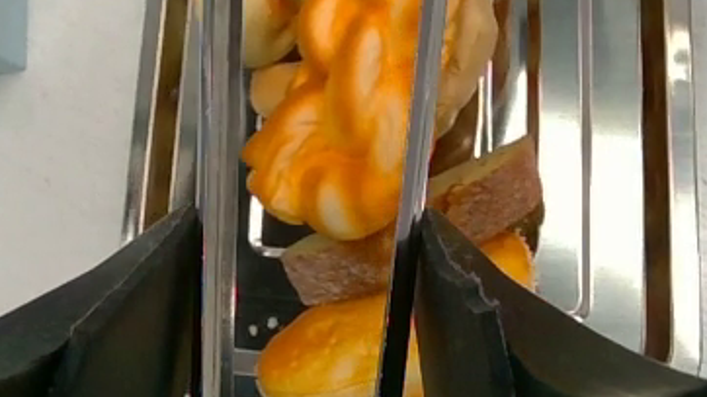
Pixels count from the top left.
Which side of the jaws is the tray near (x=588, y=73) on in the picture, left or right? right
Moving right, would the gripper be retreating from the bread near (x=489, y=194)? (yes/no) No.
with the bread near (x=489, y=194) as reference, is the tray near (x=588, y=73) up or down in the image up
